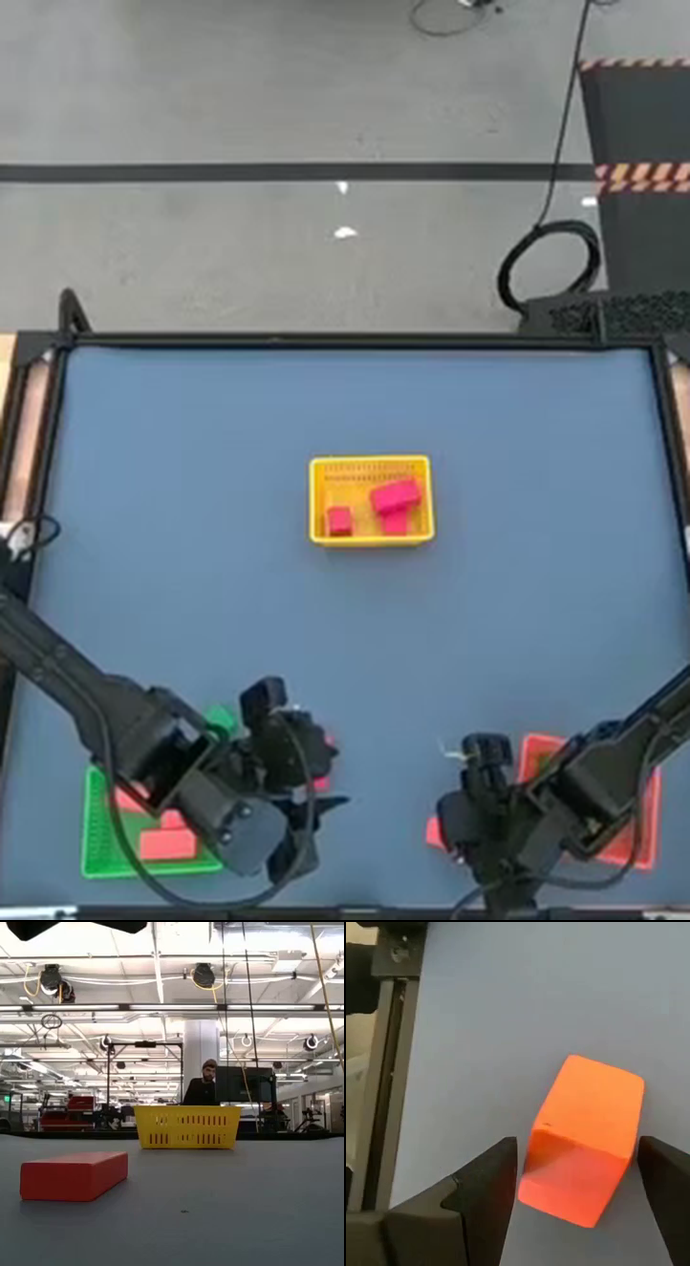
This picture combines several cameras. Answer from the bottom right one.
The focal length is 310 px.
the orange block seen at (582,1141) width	1.2 inches
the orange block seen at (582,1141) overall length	2.2 inches
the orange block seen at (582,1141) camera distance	3.4 inches
